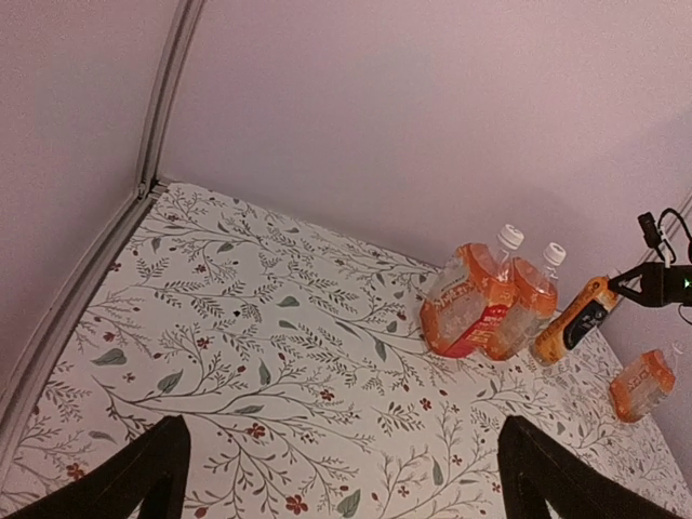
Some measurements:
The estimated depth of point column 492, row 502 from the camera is 322 mm.
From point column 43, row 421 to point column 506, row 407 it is 544 mm.
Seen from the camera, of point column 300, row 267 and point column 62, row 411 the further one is point column 300, row 267.
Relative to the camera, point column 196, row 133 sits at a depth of 540 mm.
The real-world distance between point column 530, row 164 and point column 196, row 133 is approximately 592 mm.
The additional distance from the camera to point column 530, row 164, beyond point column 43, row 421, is 408 mm.
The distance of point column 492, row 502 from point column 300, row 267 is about 394 mm.
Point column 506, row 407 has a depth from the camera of 461 mm.
